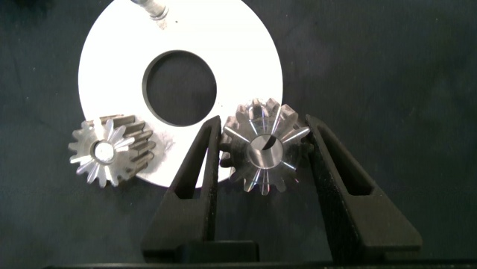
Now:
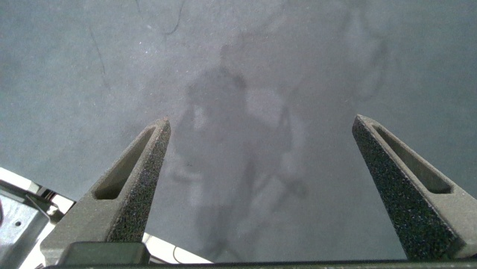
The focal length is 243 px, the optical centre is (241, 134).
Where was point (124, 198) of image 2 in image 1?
on the gripper
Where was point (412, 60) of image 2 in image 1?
out of view
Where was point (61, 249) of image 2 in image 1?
on the gripper
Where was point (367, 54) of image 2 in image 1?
out of view
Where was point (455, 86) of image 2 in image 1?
out of view
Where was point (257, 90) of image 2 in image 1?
out of view
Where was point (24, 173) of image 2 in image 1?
out of view
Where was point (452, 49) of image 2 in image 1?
out of view
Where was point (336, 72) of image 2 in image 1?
out of view
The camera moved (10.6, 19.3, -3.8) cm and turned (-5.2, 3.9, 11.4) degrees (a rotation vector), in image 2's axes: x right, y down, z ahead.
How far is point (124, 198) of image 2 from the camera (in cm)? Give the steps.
In image 1: it moves with the camera, so can't triangulate
Depth ~ 7.7 cm
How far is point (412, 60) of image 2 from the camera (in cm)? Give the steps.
In image 1: out of view, so can't triangulate
Depth ~ 26.4 cm
